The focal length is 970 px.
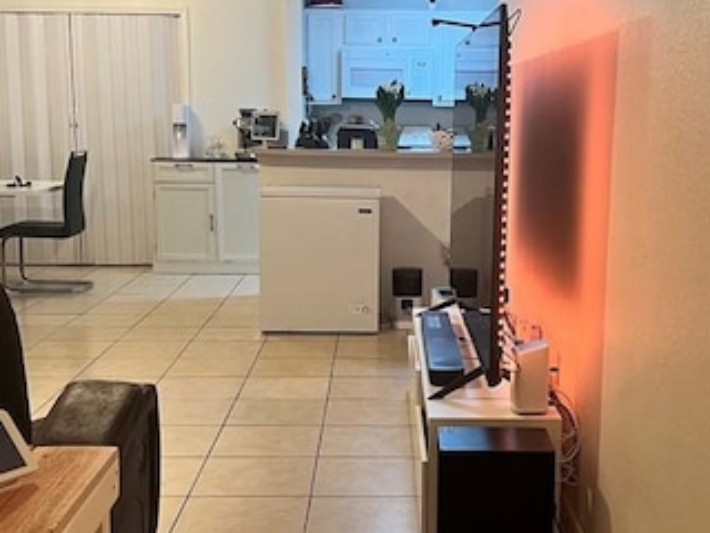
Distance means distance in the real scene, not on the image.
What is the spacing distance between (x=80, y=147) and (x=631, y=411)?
20.8 ft

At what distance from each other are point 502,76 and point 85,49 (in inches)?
225

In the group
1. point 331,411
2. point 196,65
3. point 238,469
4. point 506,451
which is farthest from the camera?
point 196,65

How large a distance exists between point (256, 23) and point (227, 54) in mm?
331

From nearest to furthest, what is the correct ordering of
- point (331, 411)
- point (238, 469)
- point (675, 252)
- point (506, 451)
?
point (675, 252), point (506, 451), point (238, 469), point (331, 411)

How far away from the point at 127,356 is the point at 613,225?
3.35m

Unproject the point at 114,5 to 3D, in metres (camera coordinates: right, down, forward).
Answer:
(-1.86, -2.02, 7.65)

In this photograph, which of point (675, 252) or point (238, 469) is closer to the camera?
point (675, 252)

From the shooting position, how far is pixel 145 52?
302 inches

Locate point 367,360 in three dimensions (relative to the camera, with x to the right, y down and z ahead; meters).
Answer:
(0.07, 0.49, 4.99)

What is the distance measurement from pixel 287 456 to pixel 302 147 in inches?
118

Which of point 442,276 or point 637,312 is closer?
point 637,312

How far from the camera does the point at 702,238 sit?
1.71 m

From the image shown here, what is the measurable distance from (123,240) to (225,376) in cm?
344

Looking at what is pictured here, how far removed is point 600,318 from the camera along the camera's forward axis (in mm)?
2528

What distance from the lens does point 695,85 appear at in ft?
5.82

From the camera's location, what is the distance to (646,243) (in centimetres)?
207

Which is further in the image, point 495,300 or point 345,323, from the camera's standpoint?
point 345,323

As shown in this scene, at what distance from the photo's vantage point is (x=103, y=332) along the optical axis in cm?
570

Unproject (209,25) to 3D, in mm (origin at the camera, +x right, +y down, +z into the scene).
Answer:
(-1126, -1874, 7632)

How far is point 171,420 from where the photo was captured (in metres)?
4.05

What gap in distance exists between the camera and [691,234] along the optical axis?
1.78 m

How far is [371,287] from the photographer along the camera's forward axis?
5505 mm
